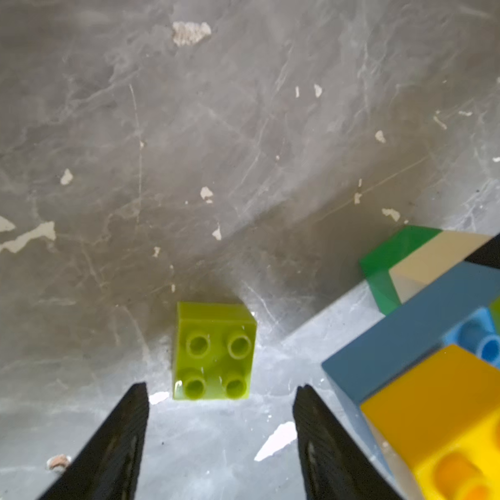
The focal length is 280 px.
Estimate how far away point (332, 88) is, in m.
0.123
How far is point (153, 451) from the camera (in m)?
0.132
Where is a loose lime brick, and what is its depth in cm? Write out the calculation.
Pixel: (215, 351)
Endpoints: (174, 351), (254, 353)
Size in pixels = √((254 − 174)² + (353 − 351)²) = 80 px
True size ≈ 3.1 cm
Depth = focal length × true size ÷ size in pixels = 280 × 3.1 ÷ 80 = 10.8 cm
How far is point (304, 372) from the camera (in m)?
0.142
